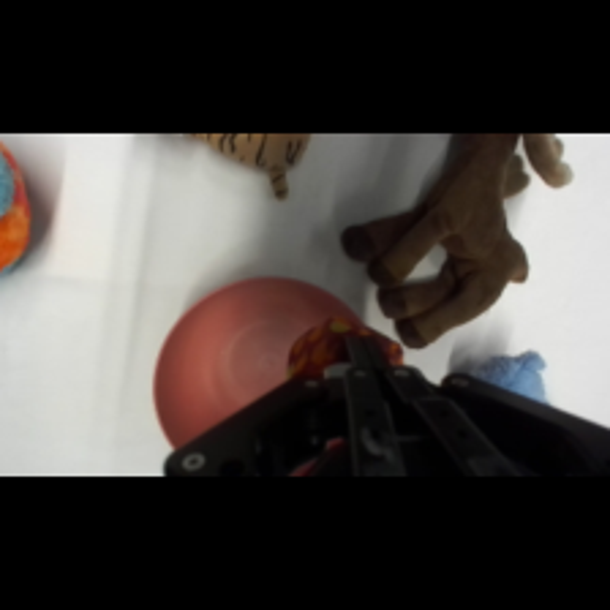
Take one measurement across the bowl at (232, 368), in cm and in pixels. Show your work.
Real size ≈ 15.1 cm
Opposite edges: (156, 397), (319, 289)
Size in the image = √((319 - 156)² + (397 - 289)²) = 196 px
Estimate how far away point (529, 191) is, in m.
0.306
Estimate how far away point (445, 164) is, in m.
0.296
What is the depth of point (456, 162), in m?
0.262
